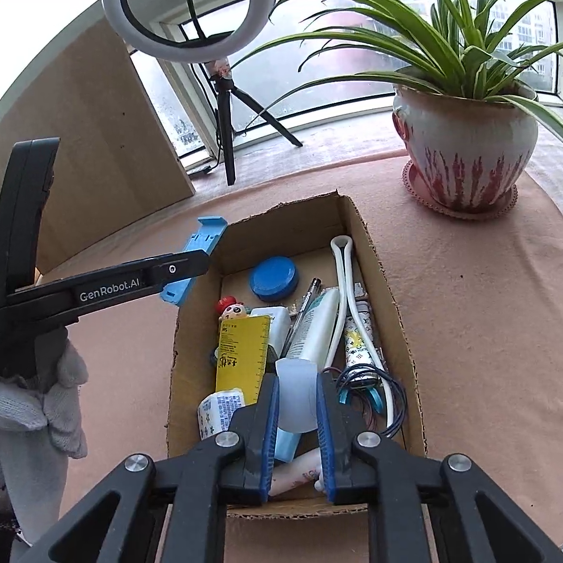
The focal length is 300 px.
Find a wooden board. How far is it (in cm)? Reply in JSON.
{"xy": [118, 168], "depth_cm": 44.0}
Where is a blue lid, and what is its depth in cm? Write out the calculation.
Location: (275, 277)
Edges: (251, 290), (296, 268)
Apparent span = √((296 - 251)² + (290 - 268)²) = 50 px
True span ≈ 4.9 cm
Distance = focal length × true span / apparent span = 300 × 4.9 / 50 = 29.4 cm
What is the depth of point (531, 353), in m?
0.192
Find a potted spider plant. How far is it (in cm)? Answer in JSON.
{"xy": [465, 116], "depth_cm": 17.9}
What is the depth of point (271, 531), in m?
0.184
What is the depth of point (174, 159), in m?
0.447
